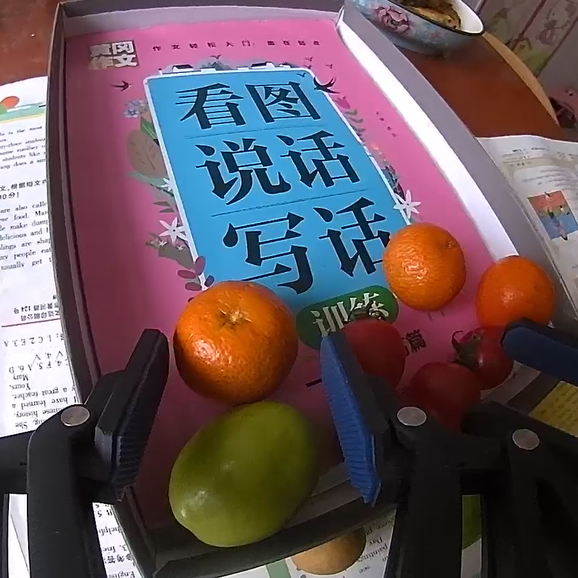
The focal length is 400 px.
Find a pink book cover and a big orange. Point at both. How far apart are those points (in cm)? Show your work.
Pink book cover: pixel (103, 185), depth ≈ 17.1 cm
Big orange: pixel (234, 342), depth ≈ 11.2 cm
Gap across the image ≈ 8.3 cm
Depth gap = 17.1 − 11.2 = 5.9 cm
Distance = √(gap across the image² + depth gap²) = √(8.3² + 5.9²) = 10.2 cm
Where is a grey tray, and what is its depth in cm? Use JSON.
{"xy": [55, 159], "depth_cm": 14.8}
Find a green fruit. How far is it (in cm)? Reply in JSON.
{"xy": [243, 474], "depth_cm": 8.9}
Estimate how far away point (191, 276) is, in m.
0.158
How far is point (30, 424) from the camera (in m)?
0.122
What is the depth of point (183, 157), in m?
0.189
